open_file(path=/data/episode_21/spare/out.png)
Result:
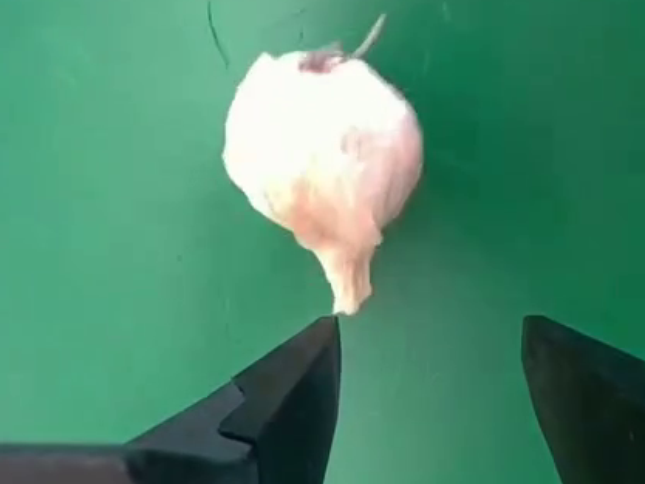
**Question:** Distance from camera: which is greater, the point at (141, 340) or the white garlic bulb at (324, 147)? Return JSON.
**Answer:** {"answer": "point at (141, 340)"}

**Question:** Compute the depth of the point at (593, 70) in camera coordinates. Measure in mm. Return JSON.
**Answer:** {"answer_mm": 140}

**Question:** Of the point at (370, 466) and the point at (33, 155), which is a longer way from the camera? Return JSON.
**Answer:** {"answer": "point at (370, 466)"}

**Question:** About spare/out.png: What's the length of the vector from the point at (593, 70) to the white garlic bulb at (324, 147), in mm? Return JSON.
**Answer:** {"answer_mm": 90}

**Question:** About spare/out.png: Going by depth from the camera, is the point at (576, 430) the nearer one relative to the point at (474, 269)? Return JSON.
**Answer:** {"answer": true}

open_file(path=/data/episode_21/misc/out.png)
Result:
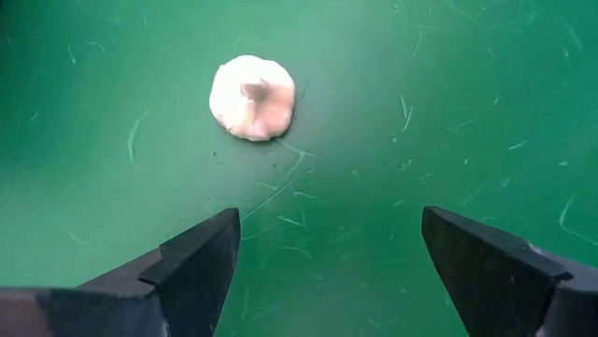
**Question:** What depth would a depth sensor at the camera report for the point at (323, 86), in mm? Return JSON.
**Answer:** {"answer_mm": 147}

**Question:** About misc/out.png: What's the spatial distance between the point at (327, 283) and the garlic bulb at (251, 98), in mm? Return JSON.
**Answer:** {"answer_mm": 91}

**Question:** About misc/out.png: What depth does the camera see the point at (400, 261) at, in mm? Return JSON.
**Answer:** {"answer_mm": 147}

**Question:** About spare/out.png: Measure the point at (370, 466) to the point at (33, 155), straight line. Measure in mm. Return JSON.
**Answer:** {"answer_mm": 152}

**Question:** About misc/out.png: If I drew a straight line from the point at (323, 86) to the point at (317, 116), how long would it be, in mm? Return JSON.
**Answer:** {"answer_mm": 15}

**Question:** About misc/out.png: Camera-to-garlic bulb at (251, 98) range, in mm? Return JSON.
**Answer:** {"answer_mm": 122}

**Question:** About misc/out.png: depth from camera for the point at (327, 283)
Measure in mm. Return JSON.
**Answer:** {"answer_mm": 145}

